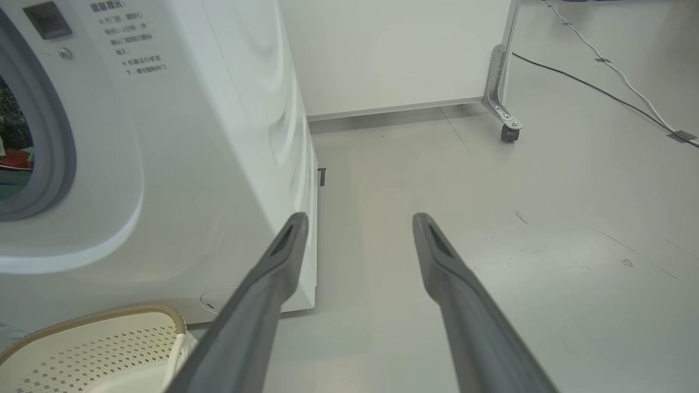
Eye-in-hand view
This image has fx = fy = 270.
- Can you see a white panel? True or false?
= True
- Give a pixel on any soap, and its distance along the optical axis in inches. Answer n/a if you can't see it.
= n/a
- Does the camera see pixel x=610, y=337 at a greater distance than the caster? True or false? Answer n/a if you can't see it.
= False
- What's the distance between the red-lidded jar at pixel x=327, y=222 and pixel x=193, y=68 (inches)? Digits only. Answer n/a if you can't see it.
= n/a
